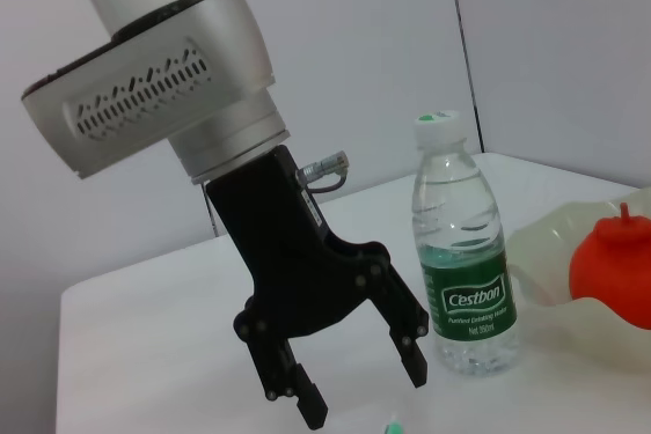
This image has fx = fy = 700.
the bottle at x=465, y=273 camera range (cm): 45.5
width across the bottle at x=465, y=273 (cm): 5.8
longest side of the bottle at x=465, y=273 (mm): 178
